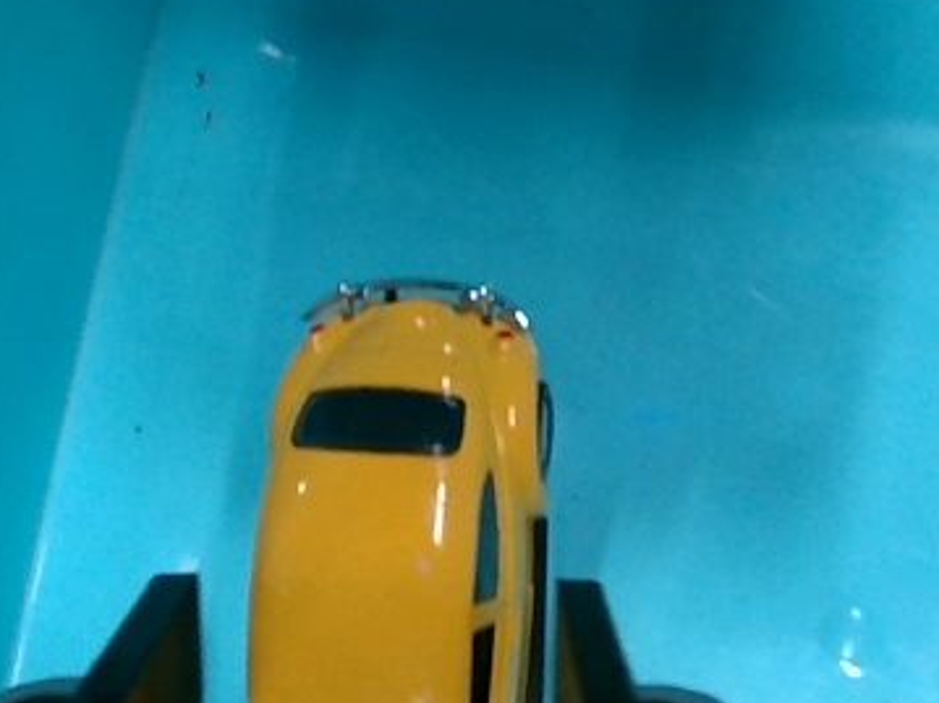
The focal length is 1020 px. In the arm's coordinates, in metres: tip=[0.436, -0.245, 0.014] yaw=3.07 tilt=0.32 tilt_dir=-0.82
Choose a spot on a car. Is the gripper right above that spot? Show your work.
Car: pixel (388, 573)
Spot straight below the gripper: (381, 631)
Offset right in the picture ≈ 0.009 m
Offset up in the picture ≈ 0.014 m
Picture right, in the arm's axes = (cos(yaw), sin(yaw)) = (cos(3.07), sin(3.07)) = (-0.997, 0.072)
Picture up, in the arm's axes = (-sin(yaw), cos(yaw)) = (-0.072, -0.997)
Move = offset right * picture right + offset up * picture up = 0.009 * (-0.997, 0.072) + 0.014 * (-0.072, -0.997) = (-0.010, -0.013) m
Goal = tip + move = (0.436, -0.245) + (-0.010, -0.013) = (0.426, -0.258) m
Distance to move = sqrt((-0.010)^2 + (-0.013)^2) = 0.016 m
Lined up (within 0.02 m)? 0.016 < 0.02, so yes
